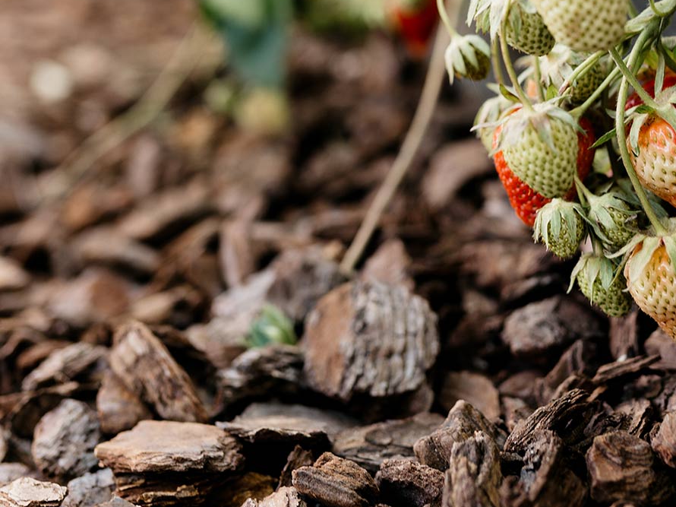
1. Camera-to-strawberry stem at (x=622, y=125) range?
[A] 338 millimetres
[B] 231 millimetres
A
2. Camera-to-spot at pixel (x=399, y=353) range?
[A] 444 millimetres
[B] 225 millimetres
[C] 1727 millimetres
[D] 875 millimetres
A
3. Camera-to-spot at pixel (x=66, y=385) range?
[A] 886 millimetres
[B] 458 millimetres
B
